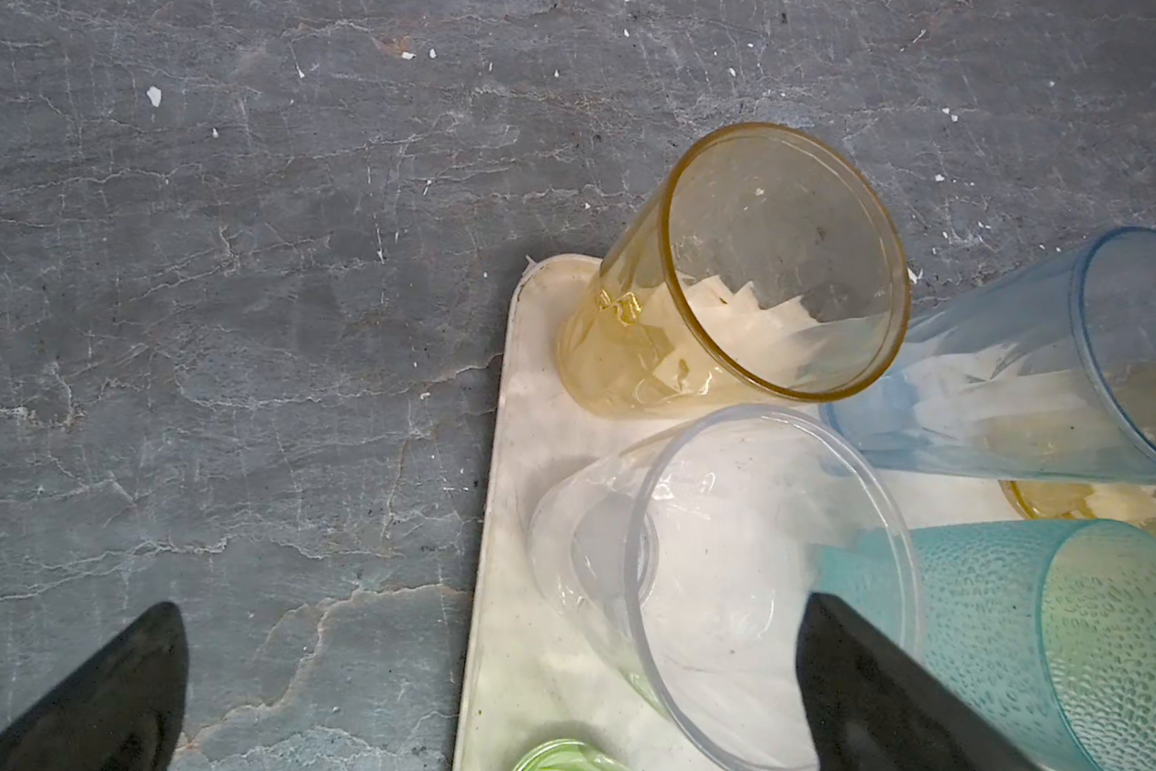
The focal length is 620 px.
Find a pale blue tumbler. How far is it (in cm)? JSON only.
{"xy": [1093, 370], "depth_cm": 19.8}
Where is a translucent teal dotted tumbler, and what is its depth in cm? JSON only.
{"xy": [1074, 637], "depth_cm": 19.9}
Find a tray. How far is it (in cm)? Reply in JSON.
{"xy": [541, 687], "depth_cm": 26.4}
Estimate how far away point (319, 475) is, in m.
0.27
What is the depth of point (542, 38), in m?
0.37
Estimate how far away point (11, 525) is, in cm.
24.4
